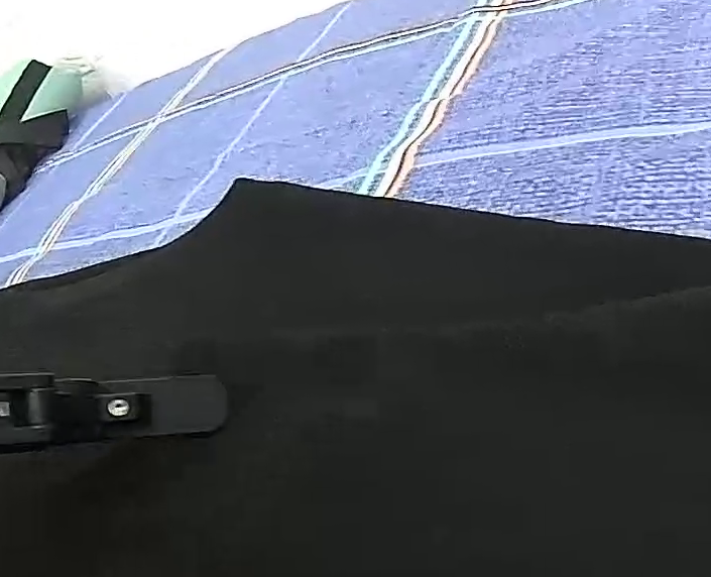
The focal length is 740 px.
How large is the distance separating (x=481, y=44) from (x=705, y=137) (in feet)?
0.58

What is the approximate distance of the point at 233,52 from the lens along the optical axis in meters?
0.65

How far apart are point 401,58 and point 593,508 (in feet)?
1.15

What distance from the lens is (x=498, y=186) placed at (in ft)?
0.93

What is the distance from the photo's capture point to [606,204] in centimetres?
24.7

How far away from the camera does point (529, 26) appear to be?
0.39m

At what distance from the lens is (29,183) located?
0.73 m

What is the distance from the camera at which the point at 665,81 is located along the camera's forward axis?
28.6 cm

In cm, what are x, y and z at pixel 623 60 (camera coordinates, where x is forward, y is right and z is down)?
(31.5, 12.2, -10.7)

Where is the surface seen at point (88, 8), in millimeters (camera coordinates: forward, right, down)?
(788, -296, -337)

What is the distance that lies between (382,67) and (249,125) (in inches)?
3.87

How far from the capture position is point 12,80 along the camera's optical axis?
2.648ft

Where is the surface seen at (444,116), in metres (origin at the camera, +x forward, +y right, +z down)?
(0.351, 0.043, -0.083)

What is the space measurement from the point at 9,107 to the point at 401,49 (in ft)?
1.74

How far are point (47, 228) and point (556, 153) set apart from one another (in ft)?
1.38

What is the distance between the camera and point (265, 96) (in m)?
0.51

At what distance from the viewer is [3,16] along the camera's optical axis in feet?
2.77

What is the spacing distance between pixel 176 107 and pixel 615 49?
1.296ft
